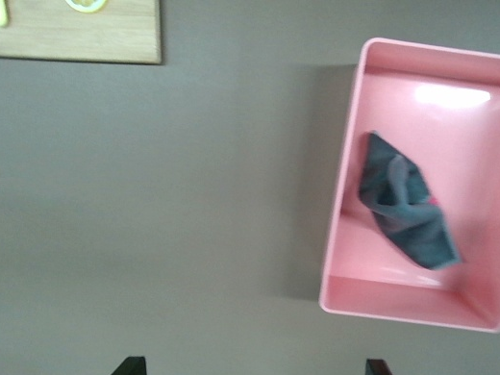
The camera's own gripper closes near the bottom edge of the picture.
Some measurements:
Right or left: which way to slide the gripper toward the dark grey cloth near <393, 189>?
Hmm, right.
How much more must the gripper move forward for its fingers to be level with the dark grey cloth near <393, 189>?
It's 11.8 in.
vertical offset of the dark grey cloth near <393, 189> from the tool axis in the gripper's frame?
You'd move 3.0 in up.
